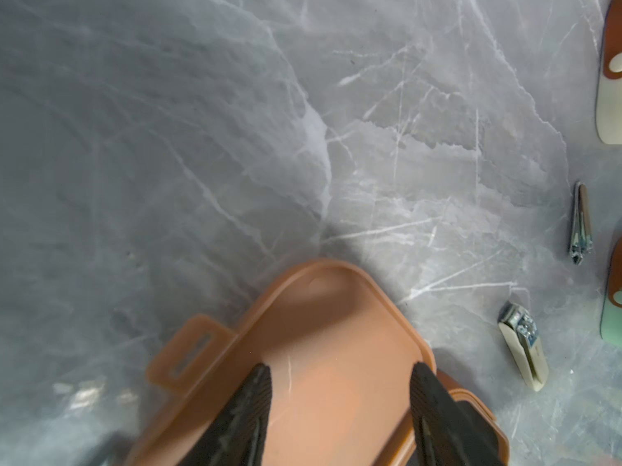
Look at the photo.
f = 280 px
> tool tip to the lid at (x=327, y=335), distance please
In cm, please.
2.5 centimeters
